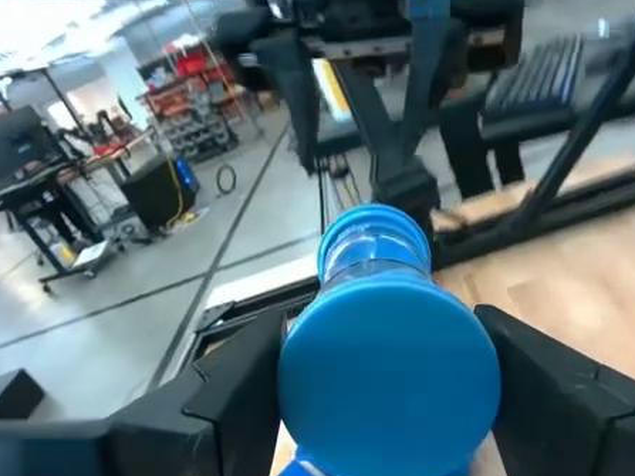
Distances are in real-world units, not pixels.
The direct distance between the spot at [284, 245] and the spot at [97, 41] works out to 3.7 metres.
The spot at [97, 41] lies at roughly 5.1 metres from the camera.
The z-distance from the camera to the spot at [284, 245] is 3.1 metres.
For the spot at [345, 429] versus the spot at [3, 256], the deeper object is the spot at [3, 256].
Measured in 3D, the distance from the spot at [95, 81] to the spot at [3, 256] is 2.3 metres.
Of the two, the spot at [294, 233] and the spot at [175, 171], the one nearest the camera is the spot at [294, 233].
